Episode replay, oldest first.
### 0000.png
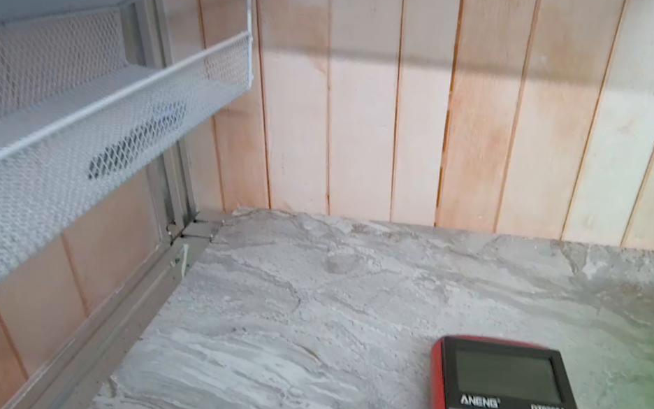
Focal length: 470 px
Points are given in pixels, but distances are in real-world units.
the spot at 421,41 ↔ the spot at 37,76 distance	0.297 meters
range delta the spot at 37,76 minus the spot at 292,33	-0.105 meters
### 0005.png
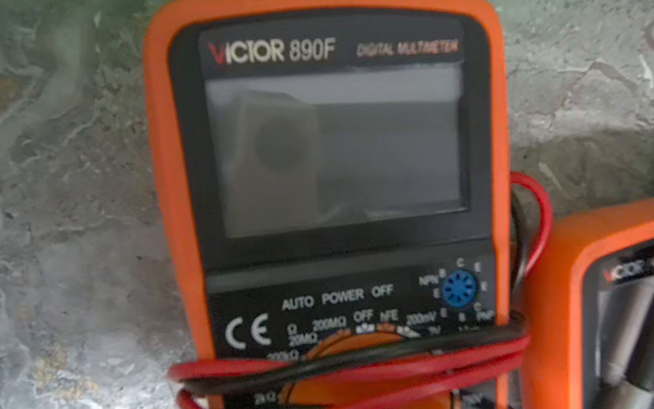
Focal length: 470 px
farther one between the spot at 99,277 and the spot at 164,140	the spot at 99,277
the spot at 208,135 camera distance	0.104 meters
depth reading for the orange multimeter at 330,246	0.107 meters
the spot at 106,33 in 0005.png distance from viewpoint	0.133 meters
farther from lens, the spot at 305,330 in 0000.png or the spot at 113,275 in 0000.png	the spot at 113,275 in 0000.png
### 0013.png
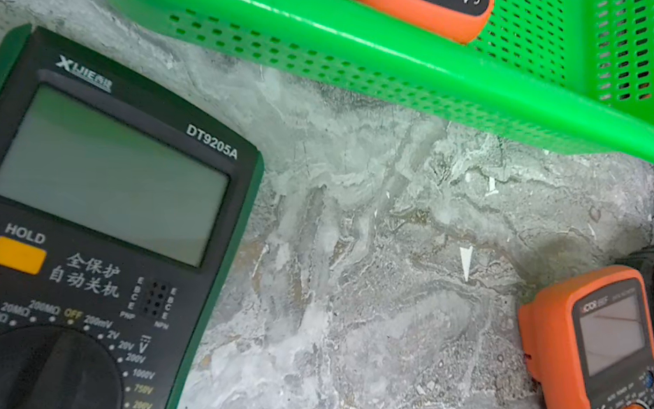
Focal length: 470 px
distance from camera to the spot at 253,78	0.222 meters
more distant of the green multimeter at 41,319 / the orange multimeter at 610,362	the orange multimeter
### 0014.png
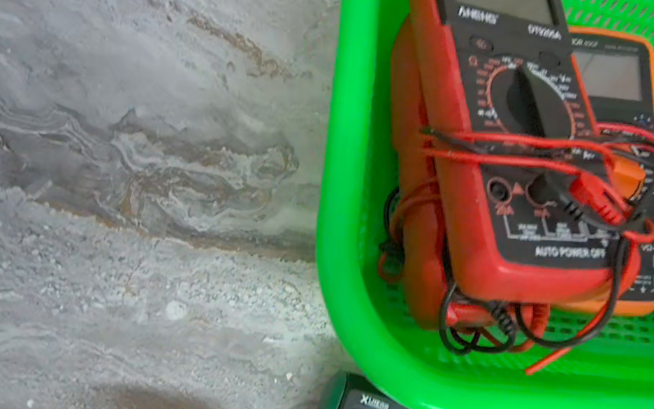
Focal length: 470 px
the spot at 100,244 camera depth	0.271 meters
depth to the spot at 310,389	0.259 meters
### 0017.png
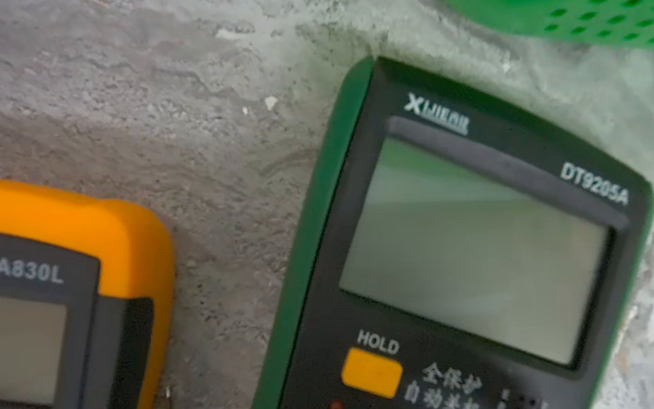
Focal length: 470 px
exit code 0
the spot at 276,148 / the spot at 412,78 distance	0.048 meters
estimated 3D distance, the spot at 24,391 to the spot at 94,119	0.068 meters
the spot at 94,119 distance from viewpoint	0.141 meters
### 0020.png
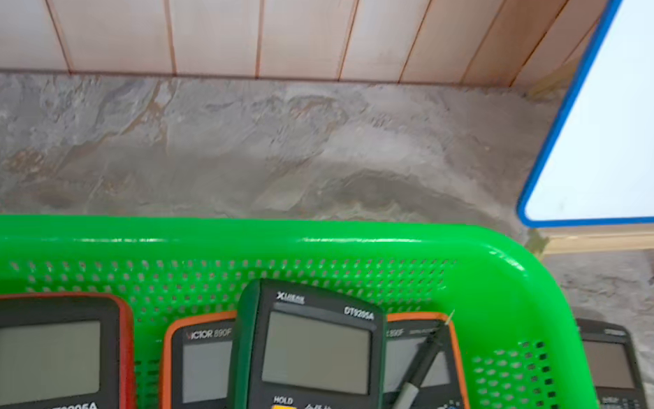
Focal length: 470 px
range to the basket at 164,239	0.250 meters
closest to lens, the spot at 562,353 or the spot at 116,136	the spot at 562,353
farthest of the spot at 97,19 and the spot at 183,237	the spot at 97,19
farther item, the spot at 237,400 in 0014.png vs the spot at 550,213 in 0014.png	the spot at 237,400 in 0014.png
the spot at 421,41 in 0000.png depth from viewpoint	0.431 meters
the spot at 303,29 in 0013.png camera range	0.126 meters
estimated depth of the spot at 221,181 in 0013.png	0.182 meters
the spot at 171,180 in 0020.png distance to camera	0.369 meters
